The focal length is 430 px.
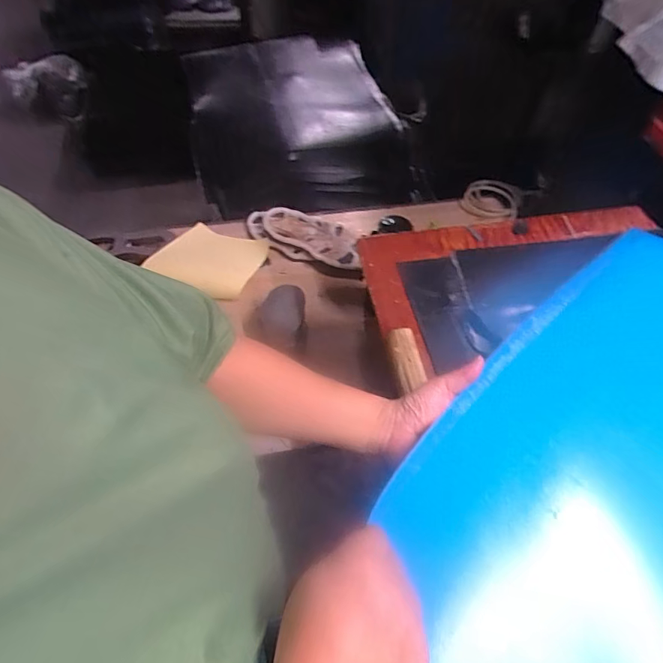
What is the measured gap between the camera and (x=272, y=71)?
4.911 feet

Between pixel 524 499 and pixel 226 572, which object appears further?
pixel 524 499

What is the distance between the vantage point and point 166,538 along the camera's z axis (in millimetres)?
223

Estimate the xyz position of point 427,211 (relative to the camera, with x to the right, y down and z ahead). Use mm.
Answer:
(260, -323, 1169)

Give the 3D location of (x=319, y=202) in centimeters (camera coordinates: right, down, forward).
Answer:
(-3.8, -39.2, 132.1)

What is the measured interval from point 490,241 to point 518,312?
16.6cm

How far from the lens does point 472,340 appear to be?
58.4 cm

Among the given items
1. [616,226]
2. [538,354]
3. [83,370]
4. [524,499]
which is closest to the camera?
[83,370]

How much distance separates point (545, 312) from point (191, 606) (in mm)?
492

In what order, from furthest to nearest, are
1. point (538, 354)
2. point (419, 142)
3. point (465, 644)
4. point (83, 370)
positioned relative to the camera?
point (419, 142)
point (538, 354)
point (465, 644)
point (83, 370)

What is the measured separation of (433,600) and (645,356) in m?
0.391

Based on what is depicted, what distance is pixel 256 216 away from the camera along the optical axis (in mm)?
1075

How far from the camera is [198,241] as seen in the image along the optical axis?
3.415 ft

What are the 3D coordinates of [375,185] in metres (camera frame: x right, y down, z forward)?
(0.133, -0.442, 1.311)

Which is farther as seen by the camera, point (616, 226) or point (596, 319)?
point (616, 226)

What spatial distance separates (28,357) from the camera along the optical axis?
21.2 centimetres

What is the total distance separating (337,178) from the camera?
128.5 centimetres

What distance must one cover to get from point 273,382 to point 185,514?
17.9cm

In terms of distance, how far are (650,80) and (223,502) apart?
708 mm

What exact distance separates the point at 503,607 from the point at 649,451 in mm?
241

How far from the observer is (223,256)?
1.025m

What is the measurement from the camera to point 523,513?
1.356 feet

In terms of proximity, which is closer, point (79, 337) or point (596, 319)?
point (79, 337)
